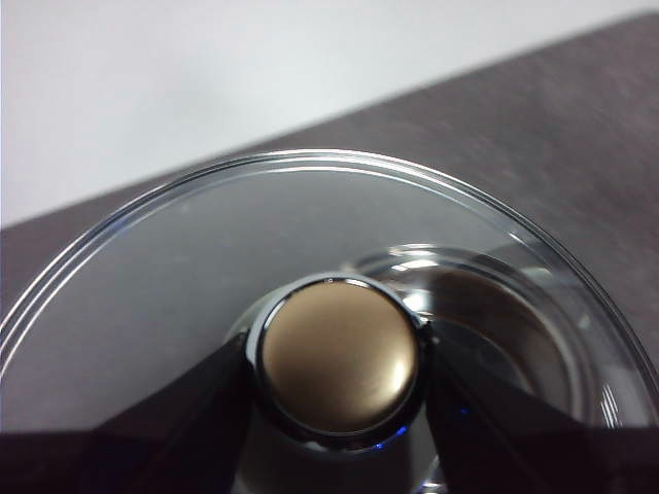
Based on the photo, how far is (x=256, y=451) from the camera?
0.118 m

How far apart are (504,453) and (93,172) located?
2.508 ft

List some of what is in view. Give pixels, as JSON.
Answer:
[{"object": "glass lid", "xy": [205, 247]}]

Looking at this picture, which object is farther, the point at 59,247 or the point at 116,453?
the point at 59,247

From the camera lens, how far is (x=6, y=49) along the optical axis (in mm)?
580

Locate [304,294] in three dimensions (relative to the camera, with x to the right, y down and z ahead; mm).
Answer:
(-8, 12, 115)

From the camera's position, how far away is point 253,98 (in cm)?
72.3

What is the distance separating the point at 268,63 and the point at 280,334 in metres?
0.660

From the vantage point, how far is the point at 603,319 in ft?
0.577

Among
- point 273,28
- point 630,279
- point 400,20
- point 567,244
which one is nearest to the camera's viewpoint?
point 630,279

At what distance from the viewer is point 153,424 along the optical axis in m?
0.081

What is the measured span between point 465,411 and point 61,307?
15.0cm

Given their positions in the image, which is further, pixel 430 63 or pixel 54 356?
pixel 430 63

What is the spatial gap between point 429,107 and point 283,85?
250 mm

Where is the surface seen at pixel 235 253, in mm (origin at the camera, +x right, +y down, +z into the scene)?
(-41, 2, 190)

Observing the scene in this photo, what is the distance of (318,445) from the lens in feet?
0.342

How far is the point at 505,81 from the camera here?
31.75 inches

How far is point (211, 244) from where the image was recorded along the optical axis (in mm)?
188
